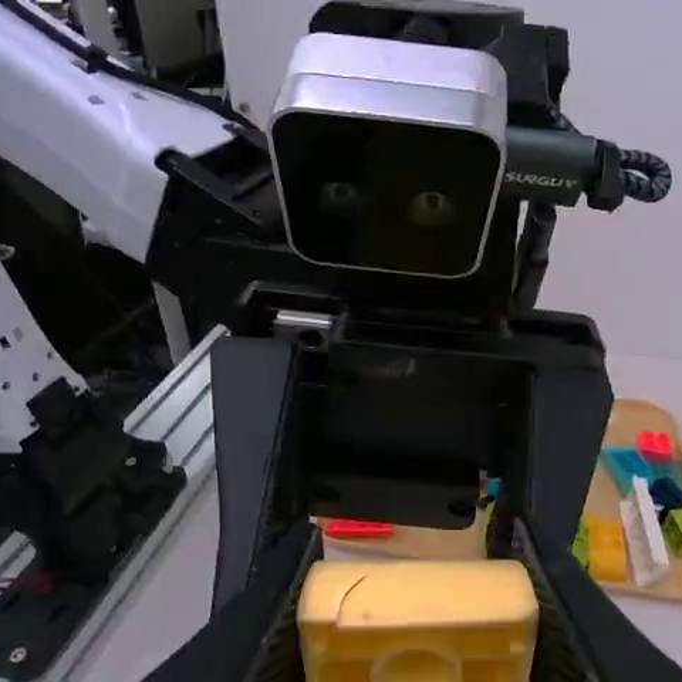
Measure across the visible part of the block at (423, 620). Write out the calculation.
Physical size: about 2.7 cm
Edge pixels: (297, 620), (537, 620)
Size in the image = 537 - 297 = 240 px
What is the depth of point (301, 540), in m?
0.085
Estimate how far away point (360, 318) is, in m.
0.146
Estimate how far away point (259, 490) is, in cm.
11.2
